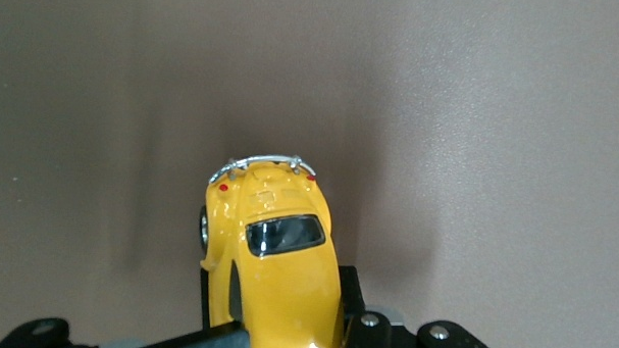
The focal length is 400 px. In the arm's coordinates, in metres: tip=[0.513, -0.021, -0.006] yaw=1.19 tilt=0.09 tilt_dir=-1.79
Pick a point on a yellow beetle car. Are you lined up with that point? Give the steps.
Yellow beetle car: pixel (269, 261)
Where the gripper would land: (296, 288)
Gap right in the picture ~ -0.001 m
Gap up in the picture ~ 0.027 m
Picture right, in the arm's axes = (cos(yaw), sin(yaw)) = (cos(1.19), sin(1.19)) = (0.372, 0.928)
Picture up, in the arm's axes = (-sin(yaw), cos(yaw)) = (-0.928, 0.372)
Move = gap right * picture right + gap up * picture up = -0.001 * (0.372, 0.928) + 0.027 * (-0.928, 0.372) = (-0.025, 0.009) m
New position = tip + move = (0.513, -0.021) + (-0.025, 0.009) = (0.488, -0.012) m
Length of the move = sqrt((-0.025)**2 + 0.009**2) = 0.027 m
Lined up (within 0.02 m)? 0.027 >= 0.02, so no
